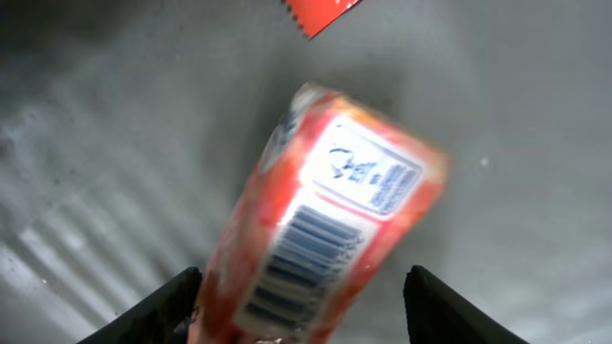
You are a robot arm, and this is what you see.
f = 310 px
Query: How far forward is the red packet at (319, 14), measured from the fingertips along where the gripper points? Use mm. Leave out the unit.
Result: 30
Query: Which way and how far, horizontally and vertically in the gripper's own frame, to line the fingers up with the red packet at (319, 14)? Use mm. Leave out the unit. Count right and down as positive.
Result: [5, -74]
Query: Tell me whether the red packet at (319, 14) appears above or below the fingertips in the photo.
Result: Above.
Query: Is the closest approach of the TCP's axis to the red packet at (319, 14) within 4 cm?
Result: No.
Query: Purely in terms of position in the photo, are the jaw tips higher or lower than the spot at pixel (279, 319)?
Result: Higher.
